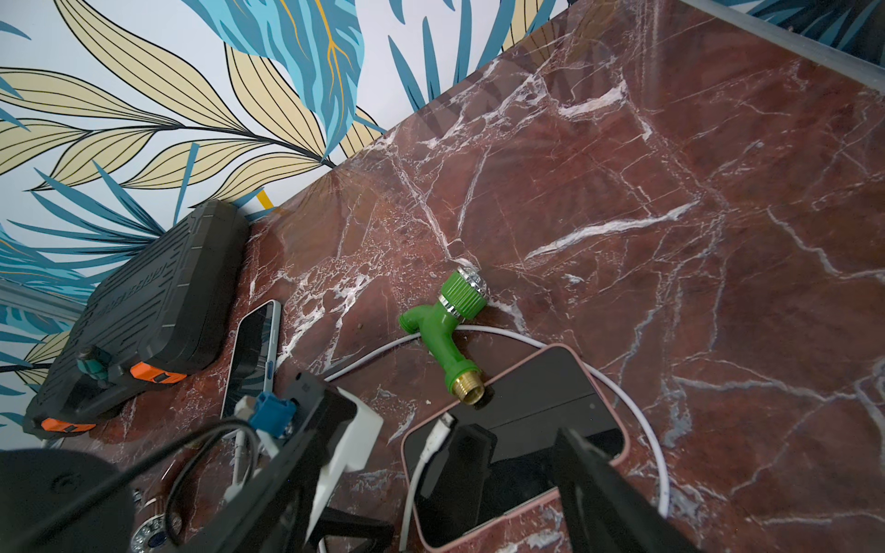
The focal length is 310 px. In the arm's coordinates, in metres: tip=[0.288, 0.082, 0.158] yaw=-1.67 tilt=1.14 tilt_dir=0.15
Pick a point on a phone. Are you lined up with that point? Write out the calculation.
Phone: at (486, 477)
Where the gripper would land if lowered vertically: (540, 479)
Offset right in the image ≈ -0.035 m
Offset up in the image ≈ 0.003 m
Image right, in the arm's axes = (cos(yaw), sin(yaw)) = (cos(-1.67), sin(-1.67)) = (-0.099, -0.995)
Image up, in the arm's axes = (-sin(yaw), cos(yaw)) = (0.995, -0.099)
Move = offset right × image right + offset up × image up = -0.035 × (-0.099, -0.995) + 0.003 × (0.995, -0.099) = (0.006, 0.035) m
Goal = tip + move = (0.288, 0.082) + (0.006, 0.035) = (0.294, 0.117) m
Length of the move = √(0.006² + 0.035²) = 0.036 m
Lined up (within 0.02 m)? 0.036 ≥ 0.02, so no
